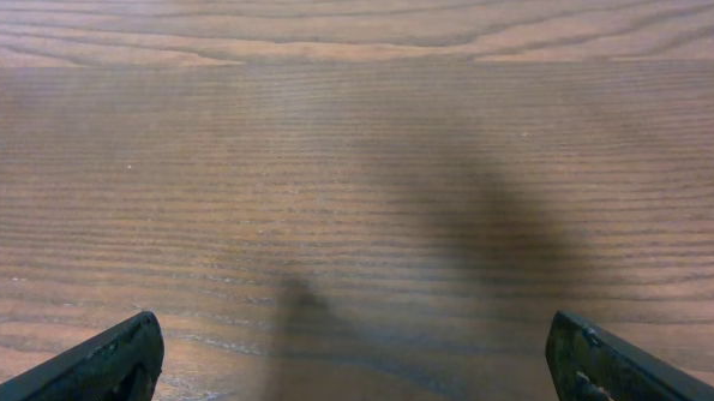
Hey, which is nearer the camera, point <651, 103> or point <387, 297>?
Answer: Point <387, 297>.
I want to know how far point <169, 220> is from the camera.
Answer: Approximately 18.1cm.
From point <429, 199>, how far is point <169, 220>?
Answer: Approximately 12.2cm.
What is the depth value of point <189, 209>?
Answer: Approximately 18.3cm.
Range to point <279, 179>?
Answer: Approximately 19.1cm.
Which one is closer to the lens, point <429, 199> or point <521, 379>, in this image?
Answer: Point <521, 379>.
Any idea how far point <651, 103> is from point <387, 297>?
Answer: Approximately 17.5cm.
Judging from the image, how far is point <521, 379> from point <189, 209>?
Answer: Approximately 15.8cm.
